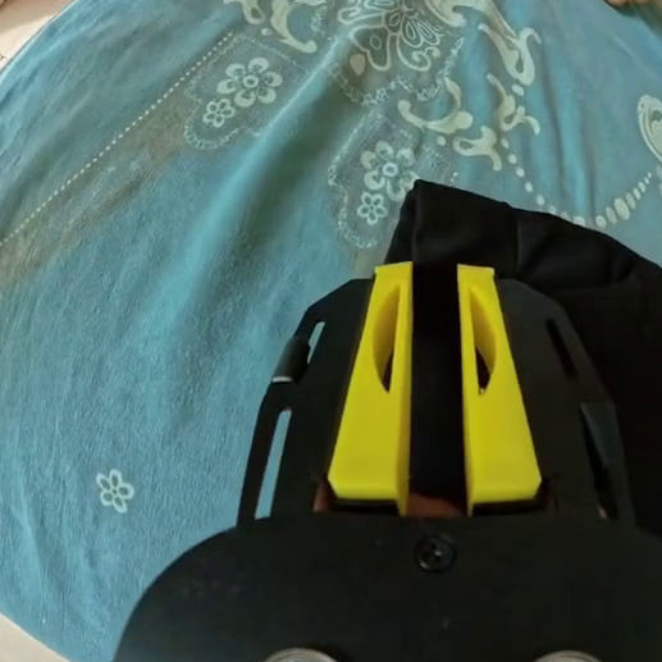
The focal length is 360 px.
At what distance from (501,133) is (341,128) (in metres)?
0.165

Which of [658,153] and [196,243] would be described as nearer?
[196,243]

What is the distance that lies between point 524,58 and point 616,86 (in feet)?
0.603

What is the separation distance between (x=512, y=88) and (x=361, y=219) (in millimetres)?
241

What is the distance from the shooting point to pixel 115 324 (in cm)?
25.3

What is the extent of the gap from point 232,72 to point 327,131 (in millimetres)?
105

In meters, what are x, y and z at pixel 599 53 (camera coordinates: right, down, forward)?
(0.371, -0.409, 0.320)

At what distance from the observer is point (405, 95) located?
28.5cm

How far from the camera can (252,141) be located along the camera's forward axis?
266mm

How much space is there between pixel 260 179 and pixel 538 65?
35.8 cm

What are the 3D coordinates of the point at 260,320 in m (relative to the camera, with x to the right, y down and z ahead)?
(-0.052, -0.007, 0.266)

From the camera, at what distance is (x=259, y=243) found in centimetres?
26.7

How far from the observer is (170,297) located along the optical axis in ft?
0.846

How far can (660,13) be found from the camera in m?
0.342

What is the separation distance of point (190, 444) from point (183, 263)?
129mm

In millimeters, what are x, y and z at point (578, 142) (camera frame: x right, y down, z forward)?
(276, -217, 309)

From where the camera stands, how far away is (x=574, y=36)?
31.5 cm

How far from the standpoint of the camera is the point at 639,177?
32.3 centimetres

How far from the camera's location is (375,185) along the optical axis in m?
0.281

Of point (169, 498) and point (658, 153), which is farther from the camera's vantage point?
point (658, 153)

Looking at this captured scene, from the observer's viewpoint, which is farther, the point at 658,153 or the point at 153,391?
the point at 658,153
